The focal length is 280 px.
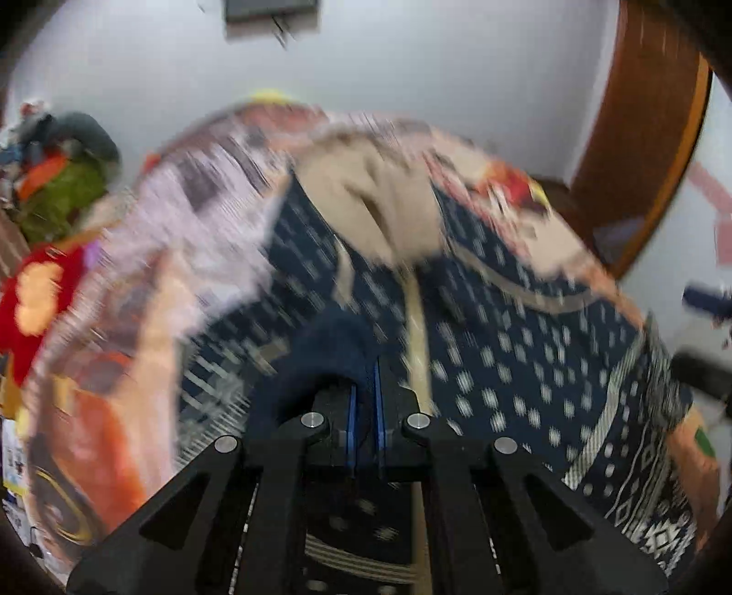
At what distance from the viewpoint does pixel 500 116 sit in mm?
1292

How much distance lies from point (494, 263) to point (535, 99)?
5.791 ft

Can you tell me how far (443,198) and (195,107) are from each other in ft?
4.345

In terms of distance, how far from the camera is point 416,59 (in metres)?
0.992

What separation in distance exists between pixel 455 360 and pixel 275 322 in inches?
6.52

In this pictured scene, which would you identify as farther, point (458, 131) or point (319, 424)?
point (458, 131)

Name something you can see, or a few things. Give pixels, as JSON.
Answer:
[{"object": "hoodie", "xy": [330, 353]}]

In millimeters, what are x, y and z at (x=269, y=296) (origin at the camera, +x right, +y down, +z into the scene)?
(-91, 2, 253)

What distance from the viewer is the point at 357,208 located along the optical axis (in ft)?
0.958

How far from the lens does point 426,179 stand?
10.48 inches

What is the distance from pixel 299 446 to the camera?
0.064 m

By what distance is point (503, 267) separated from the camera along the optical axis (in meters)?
0.261

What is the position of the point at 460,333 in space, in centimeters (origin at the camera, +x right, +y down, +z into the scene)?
(8.0, 3.4, 23.0)

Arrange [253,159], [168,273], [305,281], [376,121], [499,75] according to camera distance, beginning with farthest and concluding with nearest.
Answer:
[499,75] > [376,121] > [253,159] > [168,273] > [305,281]

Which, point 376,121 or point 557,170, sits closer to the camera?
point 376,121

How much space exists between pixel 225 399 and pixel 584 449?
1.022 feet

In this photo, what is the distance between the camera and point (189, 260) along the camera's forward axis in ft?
0.923

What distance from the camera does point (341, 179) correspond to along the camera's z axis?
32.1cm
